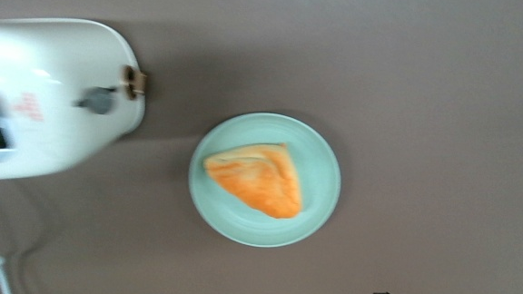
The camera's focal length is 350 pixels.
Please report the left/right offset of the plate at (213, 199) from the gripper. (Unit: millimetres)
105 to the left
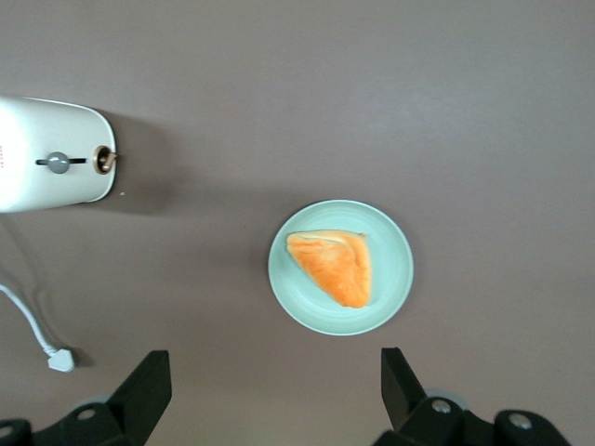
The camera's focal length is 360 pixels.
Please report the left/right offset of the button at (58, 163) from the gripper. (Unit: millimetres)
262 to the left
